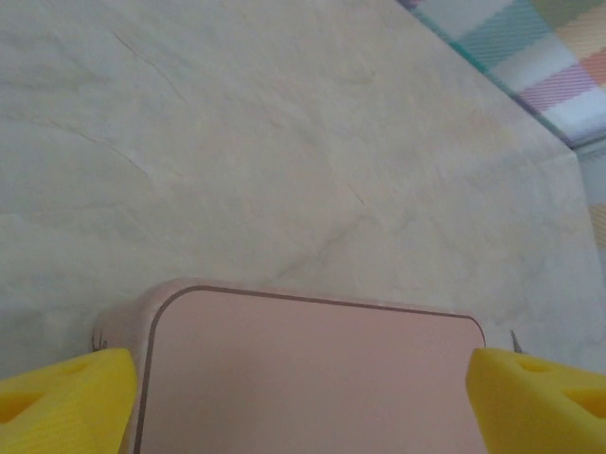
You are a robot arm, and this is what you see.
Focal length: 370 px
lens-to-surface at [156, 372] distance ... 99 mm
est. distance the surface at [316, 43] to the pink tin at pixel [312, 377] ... 273 mm
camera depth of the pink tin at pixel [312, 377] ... 128 mm
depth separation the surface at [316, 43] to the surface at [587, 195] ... 420 mm
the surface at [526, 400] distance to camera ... 70 mm
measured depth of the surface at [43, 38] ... 180 mm
